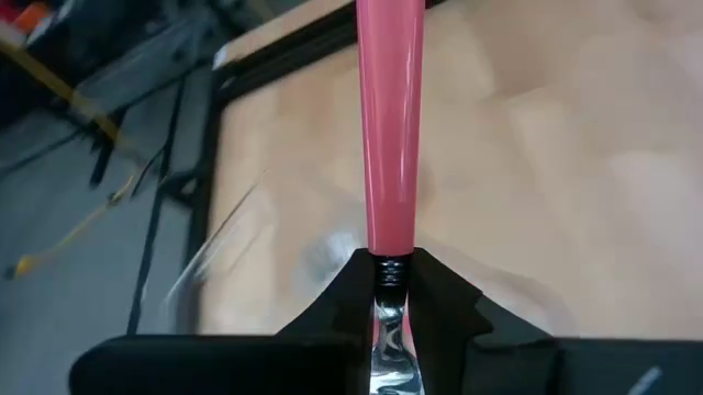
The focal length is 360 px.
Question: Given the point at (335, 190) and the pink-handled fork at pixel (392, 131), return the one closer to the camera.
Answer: the pink-handled fork at pixel (392, 131)

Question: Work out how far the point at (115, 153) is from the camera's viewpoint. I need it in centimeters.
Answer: ~253.0 cm

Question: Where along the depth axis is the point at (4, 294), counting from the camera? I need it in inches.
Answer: ~89.3 in

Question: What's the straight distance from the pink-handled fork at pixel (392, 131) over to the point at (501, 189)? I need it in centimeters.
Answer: ~26.0 cm

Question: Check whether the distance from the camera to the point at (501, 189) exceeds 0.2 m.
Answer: yep

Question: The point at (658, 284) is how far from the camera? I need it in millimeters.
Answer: ~245 mm

